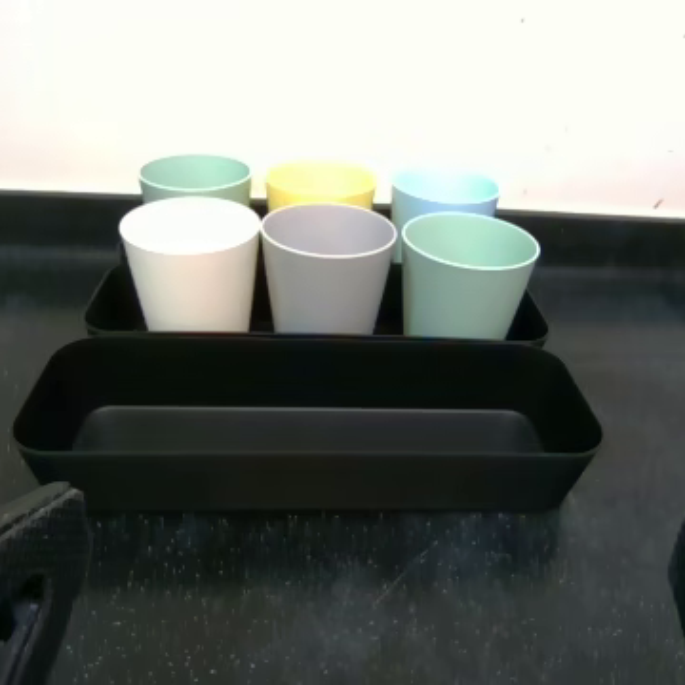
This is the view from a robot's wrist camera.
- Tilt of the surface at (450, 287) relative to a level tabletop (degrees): 86
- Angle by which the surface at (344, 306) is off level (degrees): 87
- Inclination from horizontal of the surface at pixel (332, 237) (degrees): 66
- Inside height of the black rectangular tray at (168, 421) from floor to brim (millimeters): 43
